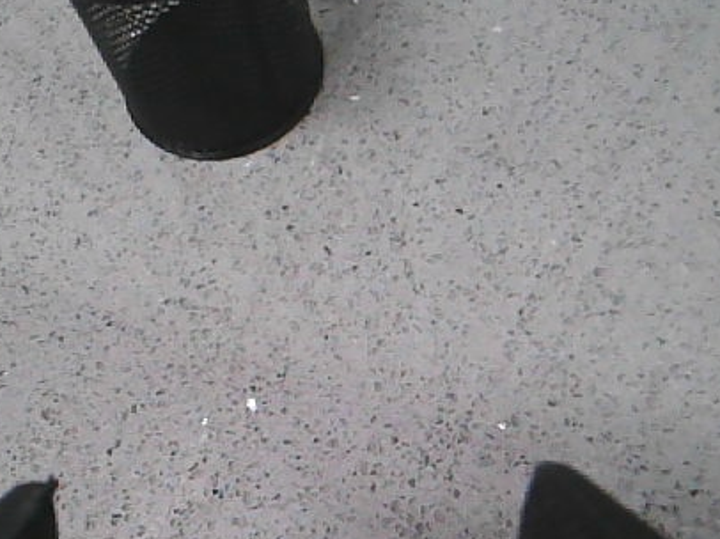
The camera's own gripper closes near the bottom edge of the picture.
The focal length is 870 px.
The bucket near (183, 18) is on the left or the right of the end effector? Reply in plain English.
Answer: From the hand's current position, the bucket near (183, 18) is to the left.
depth from camera for the bucket near (183, 18)
Reply in plain English.
Answer: By my estimate, the bucket near (183, 18) is 26.5 centimeters from the camera.
I'd like to know the vertical offset, gripper frame, from my fingers' line to the bucket near (183, 18). Reply in plain English.
Answer: In the gripper frame, the vertical correction needed to align with the bucket near (183, 18) is 5.8 centimeters up.
